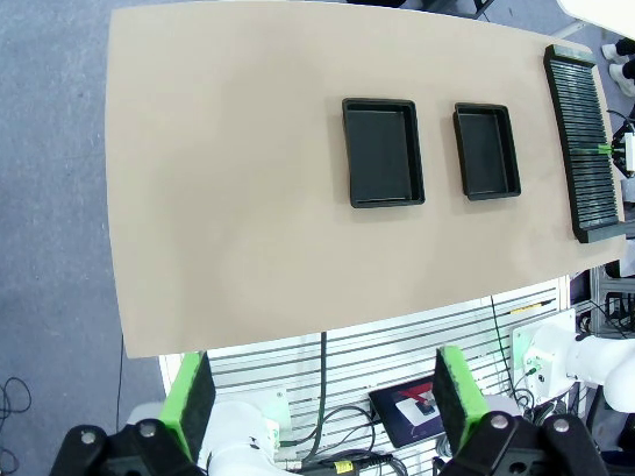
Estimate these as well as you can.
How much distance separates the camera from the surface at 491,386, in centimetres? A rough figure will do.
95 centimetres

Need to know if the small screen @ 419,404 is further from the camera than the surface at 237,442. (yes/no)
yes

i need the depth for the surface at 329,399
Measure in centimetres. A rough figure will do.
84 centimetres

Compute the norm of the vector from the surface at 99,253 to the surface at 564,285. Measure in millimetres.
1529 millimetres

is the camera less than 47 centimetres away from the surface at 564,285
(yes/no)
no

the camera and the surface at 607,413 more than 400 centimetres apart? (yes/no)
no

